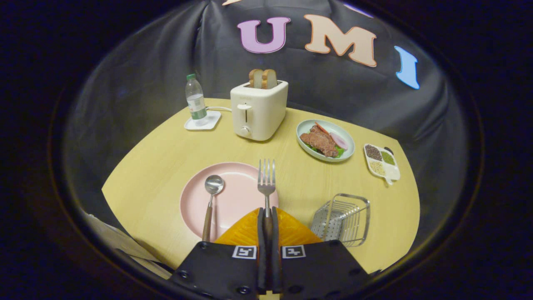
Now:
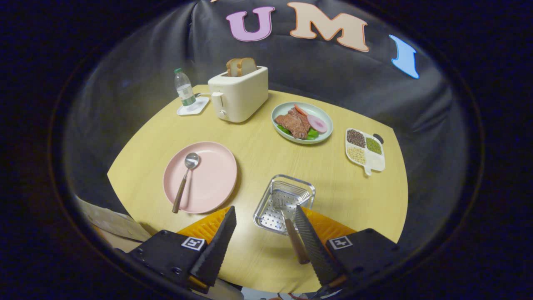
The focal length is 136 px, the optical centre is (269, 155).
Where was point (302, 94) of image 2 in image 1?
[314, 111]
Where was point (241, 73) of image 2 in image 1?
[266, 85]
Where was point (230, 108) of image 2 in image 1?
[255, 124]
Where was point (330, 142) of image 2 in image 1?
[353, 158]
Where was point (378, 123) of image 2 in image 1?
[385, 137]
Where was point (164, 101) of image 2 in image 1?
[167, 112]
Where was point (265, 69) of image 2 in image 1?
[286, 83]
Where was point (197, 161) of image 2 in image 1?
[222, 186]
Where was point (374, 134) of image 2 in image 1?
[384, 147]
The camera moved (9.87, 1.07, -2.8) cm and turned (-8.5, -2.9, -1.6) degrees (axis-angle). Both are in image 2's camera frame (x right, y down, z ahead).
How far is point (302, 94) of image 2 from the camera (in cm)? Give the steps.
In image 1: (314, 111)
Lens distortion: too large to triangulate
Depth by eye: about 61.3 cm
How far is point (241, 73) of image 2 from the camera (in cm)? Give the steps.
In image 1: (266, 85)
Lens distortion: too large to triangulate
Depth by eye: about 33.7 cm
